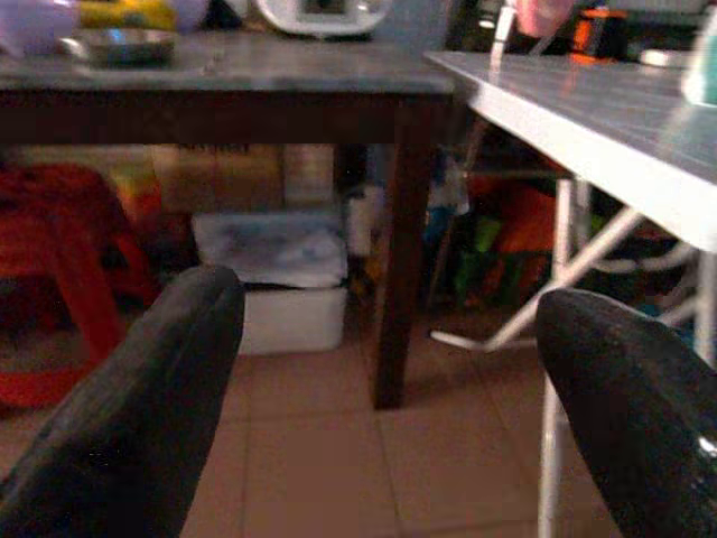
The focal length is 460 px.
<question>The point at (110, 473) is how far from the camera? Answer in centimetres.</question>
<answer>5</answer>
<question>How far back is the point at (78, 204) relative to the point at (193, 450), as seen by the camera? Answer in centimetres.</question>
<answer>74</answer>
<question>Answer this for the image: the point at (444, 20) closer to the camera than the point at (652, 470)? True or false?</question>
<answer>false</answer>
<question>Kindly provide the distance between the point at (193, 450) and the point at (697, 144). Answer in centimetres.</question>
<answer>45</answer>
